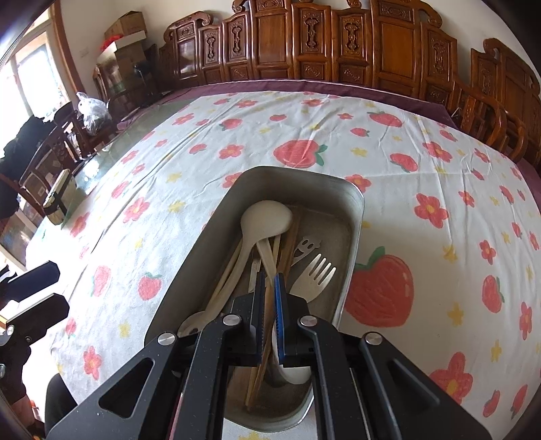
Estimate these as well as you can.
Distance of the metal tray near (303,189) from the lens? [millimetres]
around 210 mm

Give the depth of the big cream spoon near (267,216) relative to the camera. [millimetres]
around 208 mm

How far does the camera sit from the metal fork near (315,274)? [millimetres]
around 172 mm

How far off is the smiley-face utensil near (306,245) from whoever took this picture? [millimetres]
around 204 mm

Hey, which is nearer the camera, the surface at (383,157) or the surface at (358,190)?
the surface at (358,190)

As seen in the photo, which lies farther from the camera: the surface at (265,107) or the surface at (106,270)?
the surface at (265,107)

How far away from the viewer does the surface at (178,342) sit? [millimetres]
around 65 mm

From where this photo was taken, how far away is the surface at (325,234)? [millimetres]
around 210 mm

